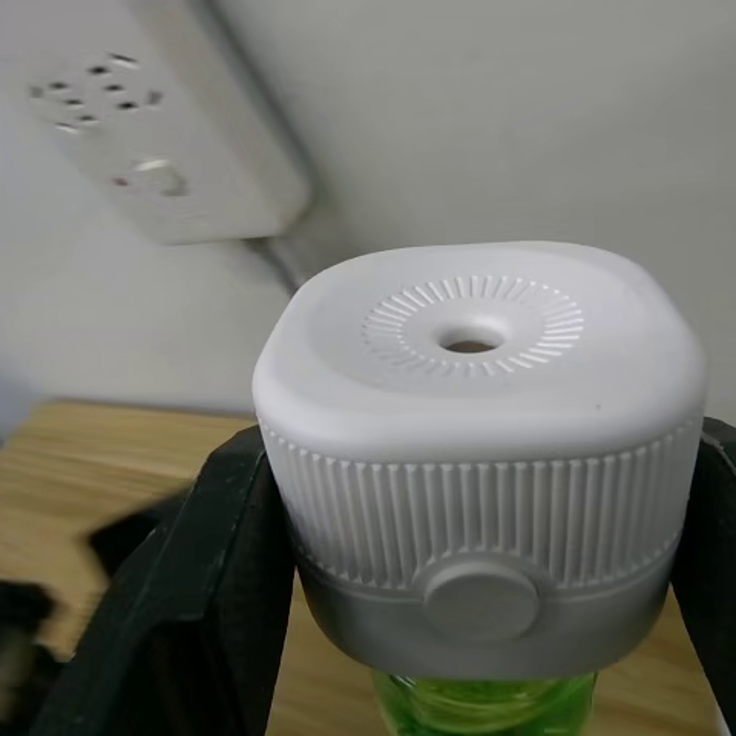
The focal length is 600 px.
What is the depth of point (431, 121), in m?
0.202
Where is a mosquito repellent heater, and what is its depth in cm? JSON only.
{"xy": [480, 416], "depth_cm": 6.1}
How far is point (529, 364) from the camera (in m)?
0.070
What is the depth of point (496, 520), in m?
0.063
